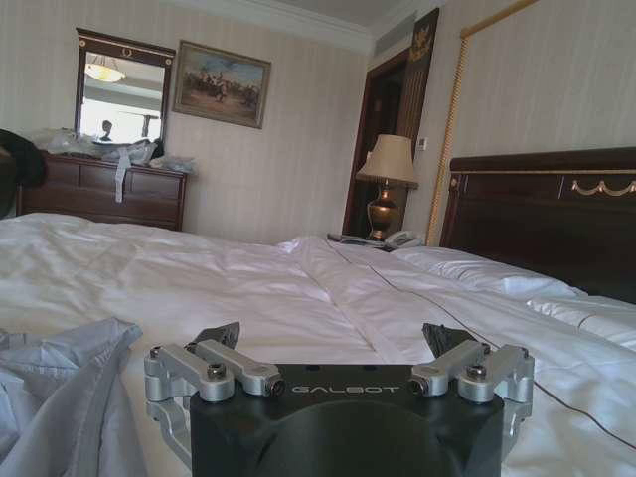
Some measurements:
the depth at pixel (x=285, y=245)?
1.91 meters
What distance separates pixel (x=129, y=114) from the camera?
3.32 meters
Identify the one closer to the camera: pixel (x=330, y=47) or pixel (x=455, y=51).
pixel (x=455, y=51)
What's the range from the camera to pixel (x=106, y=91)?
3.24 meters
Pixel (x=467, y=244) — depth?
2.12 meters
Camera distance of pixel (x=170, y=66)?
3.34 meters
